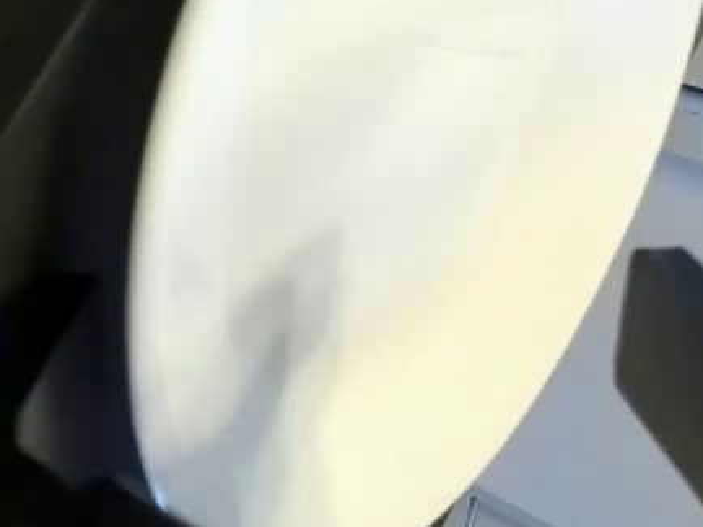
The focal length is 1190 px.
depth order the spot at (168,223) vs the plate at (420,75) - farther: the plate at (420,75)
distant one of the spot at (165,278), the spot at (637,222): the spot at (637,222)
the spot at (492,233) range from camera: 231 mm
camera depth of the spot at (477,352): 236 mm
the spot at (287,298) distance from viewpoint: 177 mm
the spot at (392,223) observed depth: 200 mm
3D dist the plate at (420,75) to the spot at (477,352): 65 mm
